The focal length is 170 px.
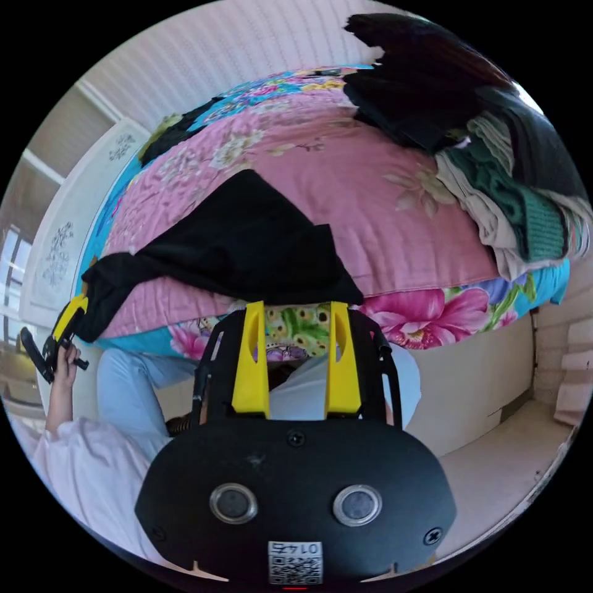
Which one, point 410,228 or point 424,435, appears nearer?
point 410,228

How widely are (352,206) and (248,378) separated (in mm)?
255

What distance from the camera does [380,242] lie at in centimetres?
20.6

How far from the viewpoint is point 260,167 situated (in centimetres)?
29.3

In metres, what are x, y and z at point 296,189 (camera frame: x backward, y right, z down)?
(-0.255, 0.004, -0.187)

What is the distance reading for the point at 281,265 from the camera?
0.735ft

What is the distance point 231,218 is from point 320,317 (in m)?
0.217

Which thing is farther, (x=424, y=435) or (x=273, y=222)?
(x=424, y=435)

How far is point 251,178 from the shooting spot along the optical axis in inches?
10.71

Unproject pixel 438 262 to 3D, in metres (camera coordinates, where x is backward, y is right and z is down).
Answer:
(-0.187, 0.199, -0.055)

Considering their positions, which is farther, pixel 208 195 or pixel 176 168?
pixel 176 168

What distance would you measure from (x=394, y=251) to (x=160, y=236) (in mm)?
474

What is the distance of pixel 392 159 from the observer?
0.739 ft

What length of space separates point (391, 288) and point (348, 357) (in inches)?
6.42

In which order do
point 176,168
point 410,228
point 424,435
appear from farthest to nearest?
point 424,435, point 176,168, point 410,228

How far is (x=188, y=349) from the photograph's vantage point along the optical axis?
308 millimetres

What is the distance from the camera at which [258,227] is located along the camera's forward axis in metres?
0.242

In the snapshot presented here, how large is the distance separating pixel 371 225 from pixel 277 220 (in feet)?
0.441

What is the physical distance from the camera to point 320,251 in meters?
0.211

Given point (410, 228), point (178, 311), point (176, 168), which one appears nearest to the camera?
point (410, 228)

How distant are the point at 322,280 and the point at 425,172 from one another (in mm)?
289

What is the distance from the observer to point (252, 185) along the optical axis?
0.268 metres

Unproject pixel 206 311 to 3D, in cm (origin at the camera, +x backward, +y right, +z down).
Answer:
(-26.5, -14.4, 1.4)
